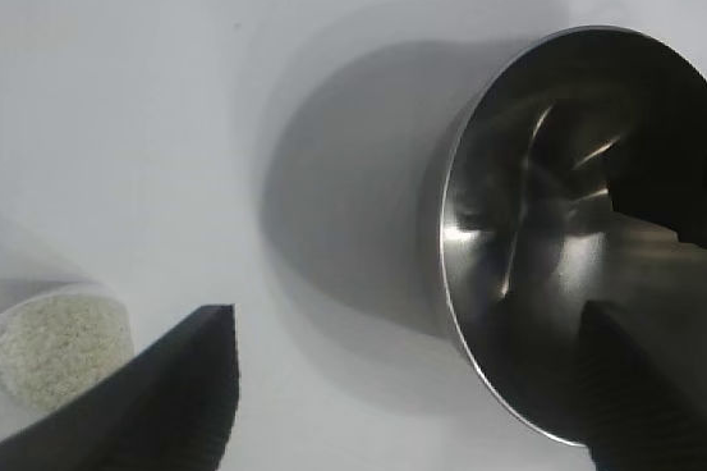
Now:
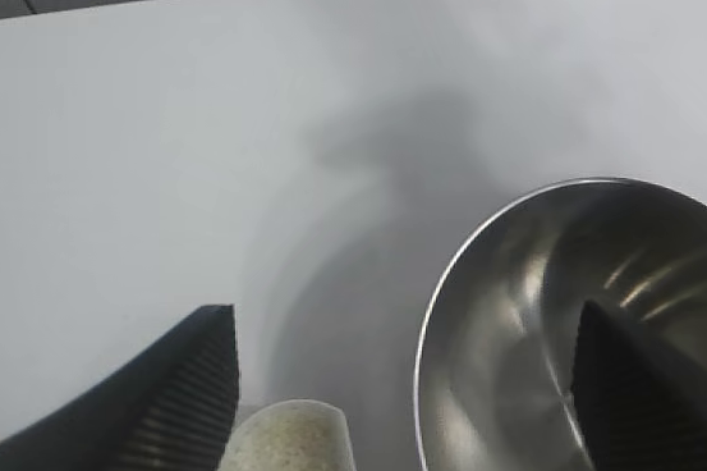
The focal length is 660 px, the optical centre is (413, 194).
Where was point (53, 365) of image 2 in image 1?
out of view
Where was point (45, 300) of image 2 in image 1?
out of view
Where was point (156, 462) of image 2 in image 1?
on the gripper
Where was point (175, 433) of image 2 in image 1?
on the gripper
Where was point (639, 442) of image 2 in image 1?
on the gripper
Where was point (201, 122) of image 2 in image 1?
out of view
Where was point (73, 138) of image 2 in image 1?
out of view
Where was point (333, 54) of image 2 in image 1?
out of view
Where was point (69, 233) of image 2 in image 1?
out of view
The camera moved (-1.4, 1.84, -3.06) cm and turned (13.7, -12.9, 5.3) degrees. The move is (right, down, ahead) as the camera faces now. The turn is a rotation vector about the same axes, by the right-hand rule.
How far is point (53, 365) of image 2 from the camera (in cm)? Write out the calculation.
Match in image 1: out of view, so can't triangulate
Depth ≈ 33.9 cm
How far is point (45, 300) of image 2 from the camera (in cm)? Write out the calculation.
Match in image 1: out of view, so can't triangulate
Depth ≈ 34.8 cm
